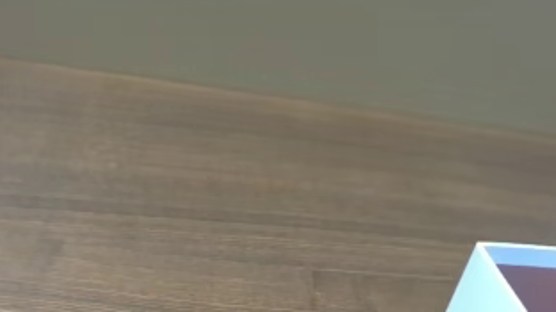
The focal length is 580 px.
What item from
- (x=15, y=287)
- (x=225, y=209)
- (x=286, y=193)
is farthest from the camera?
(x=286, y=193)

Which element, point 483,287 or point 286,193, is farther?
point 286,193

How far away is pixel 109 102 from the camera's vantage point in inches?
21.18

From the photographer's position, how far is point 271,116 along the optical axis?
0.572 meters

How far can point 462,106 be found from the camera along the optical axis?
0.642 meters

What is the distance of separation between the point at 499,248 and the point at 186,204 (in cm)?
22.2

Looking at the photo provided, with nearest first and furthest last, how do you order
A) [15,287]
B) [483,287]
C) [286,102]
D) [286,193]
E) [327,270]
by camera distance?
[483,287] → [15,287] → [327,270] → [286,193] → [286,102]

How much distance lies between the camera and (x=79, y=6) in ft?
1.854

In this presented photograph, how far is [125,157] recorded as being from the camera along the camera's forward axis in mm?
460

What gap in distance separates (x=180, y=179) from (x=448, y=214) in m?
0.219

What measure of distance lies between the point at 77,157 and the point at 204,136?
11.5cm

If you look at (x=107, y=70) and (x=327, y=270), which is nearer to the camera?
(x=327, y=270)

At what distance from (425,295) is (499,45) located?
1.097ft

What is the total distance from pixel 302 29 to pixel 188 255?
0.301 m

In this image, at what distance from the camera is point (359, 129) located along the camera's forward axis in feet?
1.915

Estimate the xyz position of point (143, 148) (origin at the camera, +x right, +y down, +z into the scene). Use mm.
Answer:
(-112, -6, 479)

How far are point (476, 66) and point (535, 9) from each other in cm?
7.9

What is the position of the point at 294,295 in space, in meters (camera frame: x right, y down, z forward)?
(0.010, 0.086, 0.360)

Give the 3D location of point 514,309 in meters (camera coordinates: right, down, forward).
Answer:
(0.102, 0.067, 0.252)

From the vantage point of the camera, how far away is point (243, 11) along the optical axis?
577 millimetres

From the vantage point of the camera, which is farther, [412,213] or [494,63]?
[494,63]

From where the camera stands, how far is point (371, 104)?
636 mm

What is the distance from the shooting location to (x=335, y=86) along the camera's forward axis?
0.623 m
